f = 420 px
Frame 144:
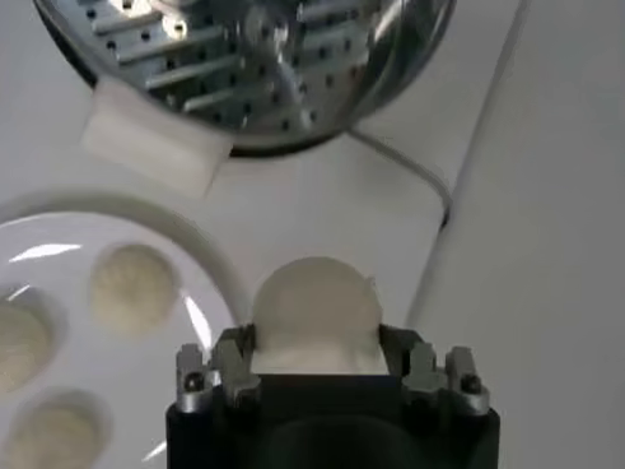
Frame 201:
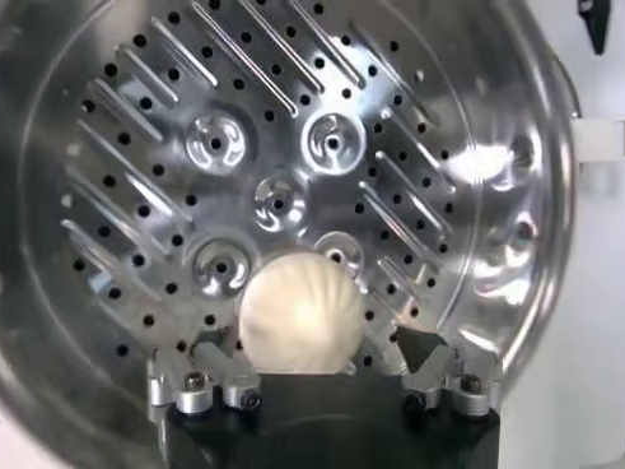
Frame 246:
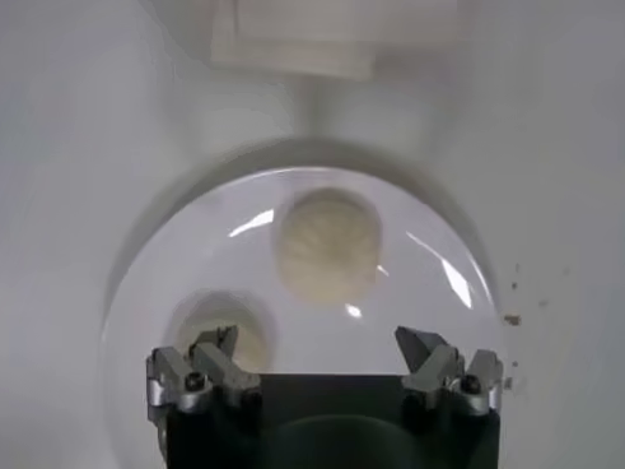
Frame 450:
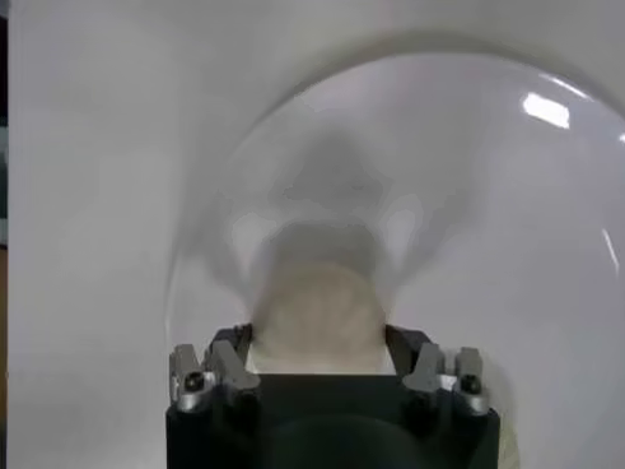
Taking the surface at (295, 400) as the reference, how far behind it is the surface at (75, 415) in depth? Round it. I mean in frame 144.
My estimate is 27 cm.
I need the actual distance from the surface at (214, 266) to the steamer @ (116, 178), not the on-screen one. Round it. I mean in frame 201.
Looks like 8 cm.
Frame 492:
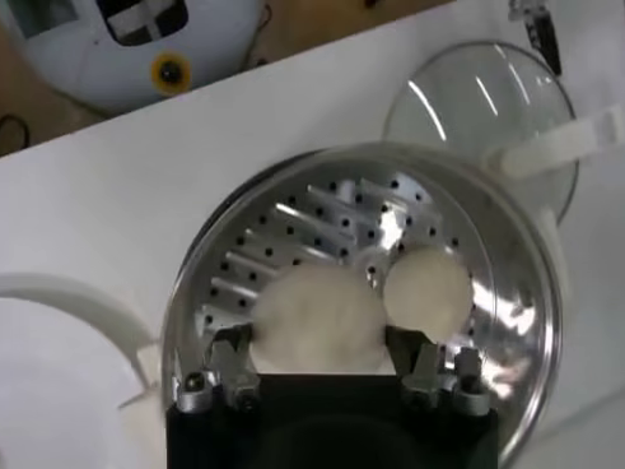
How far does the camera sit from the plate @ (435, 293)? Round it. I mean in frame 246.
The plate @ (435, 293) sits about 34 cm away.
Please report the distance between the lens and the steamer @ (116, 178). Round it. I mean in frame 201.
Close to 23 cm.
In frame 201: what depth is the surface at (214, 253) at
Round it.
The camera is 25 cm from the surface at (214, 253).
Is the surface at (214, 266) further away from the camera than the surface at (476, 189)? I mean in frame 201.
No
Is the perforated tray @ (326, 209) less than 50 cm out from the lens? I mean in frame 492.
Yes
